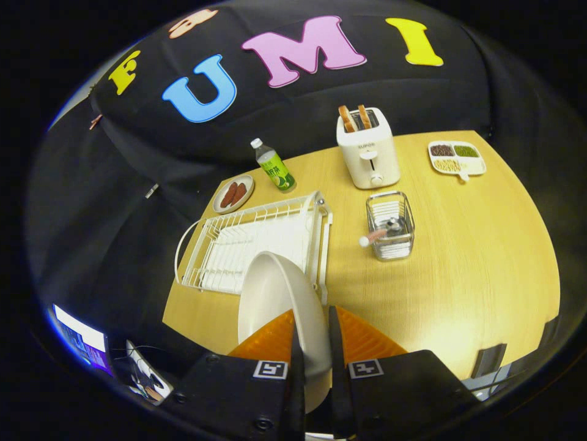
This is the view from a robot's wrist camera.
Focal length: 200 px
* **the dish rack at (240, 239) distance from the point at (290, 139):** 0.471m
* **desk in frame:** Yes
